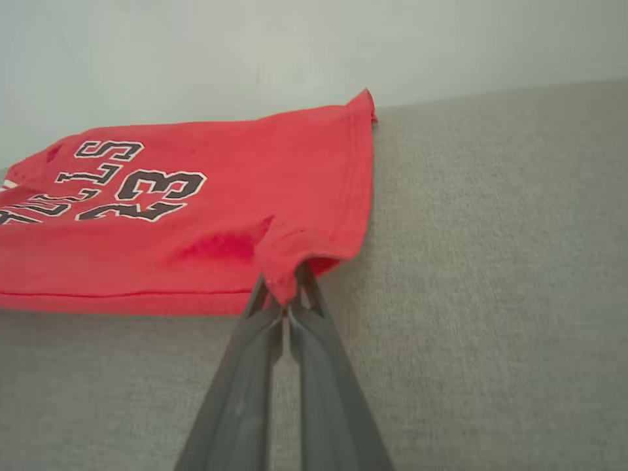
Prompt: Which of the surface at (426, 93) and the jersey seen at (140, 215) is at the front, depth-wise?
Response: The jersey seen at (140, 215)

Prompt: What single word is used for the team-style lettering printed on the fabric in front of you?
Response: Bulls

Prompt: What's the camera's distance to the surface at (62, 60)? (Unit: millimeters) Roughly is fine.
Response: 484mm

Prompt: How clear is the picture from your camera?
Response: It is somewhat soft and hazy, with the gripper fingers in the foreground looking blurry.

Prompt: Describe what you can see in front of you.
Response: A red sports jersey lies on a plain greyish-beige surface, with a pale background behind it. Your dark gripper fingers reach in from the bottom and appear to be pinching or touching a raised part of the fabric. The rest of the surface to the right is empty.

